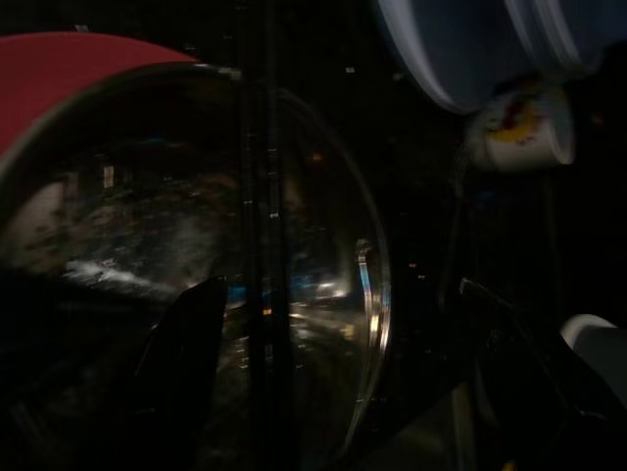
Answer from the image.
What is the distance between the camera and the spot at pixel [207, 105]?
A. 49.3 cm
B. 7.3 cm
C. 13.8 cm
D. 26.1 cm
C.
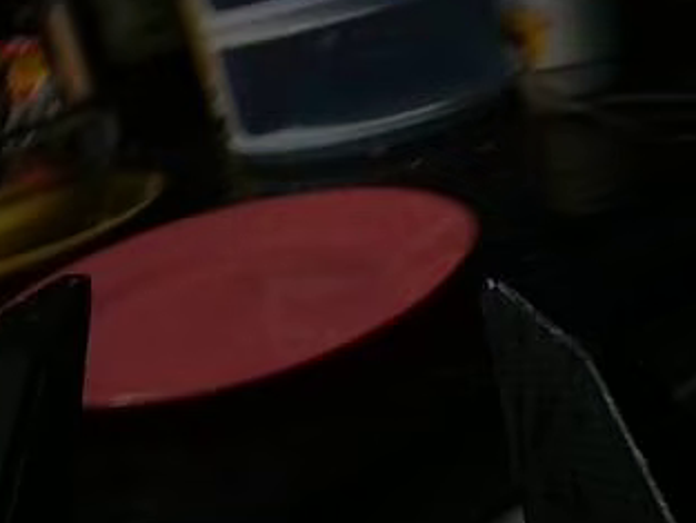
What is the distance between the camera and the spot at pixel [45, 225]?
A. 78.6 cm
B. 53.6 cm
B.
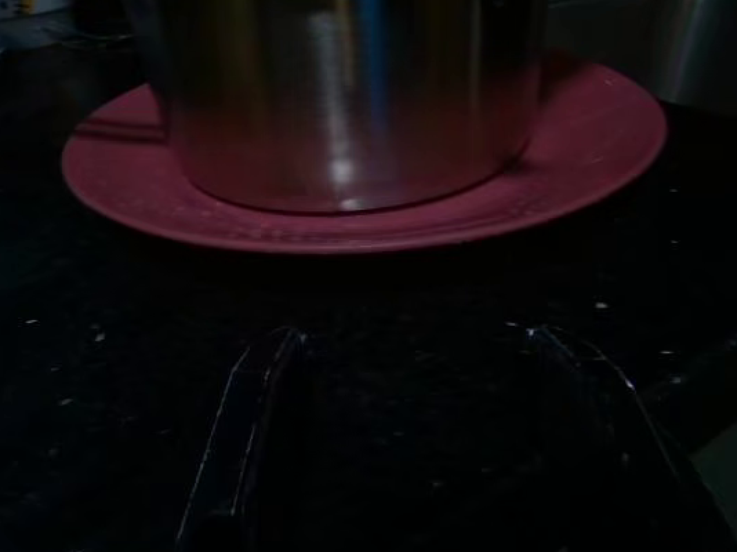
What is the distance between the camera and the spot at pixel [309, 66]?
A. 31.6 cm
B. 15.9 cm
B.
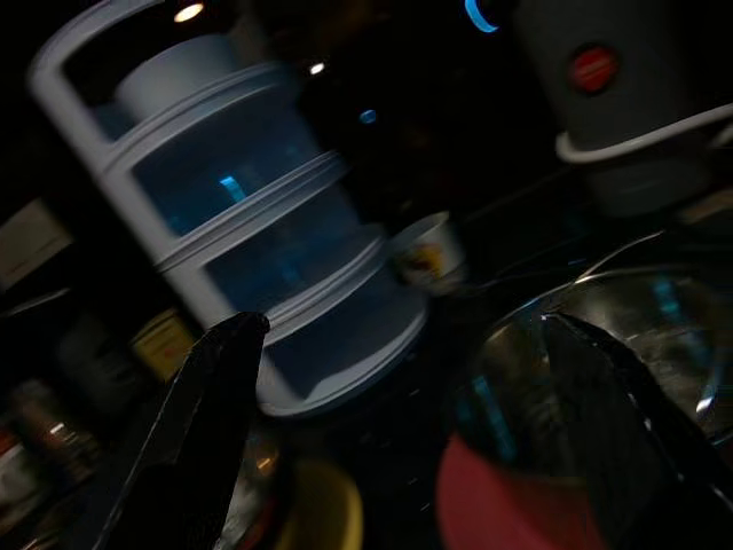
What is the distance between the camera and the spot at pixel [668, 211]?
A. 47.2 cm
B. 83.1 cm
A.
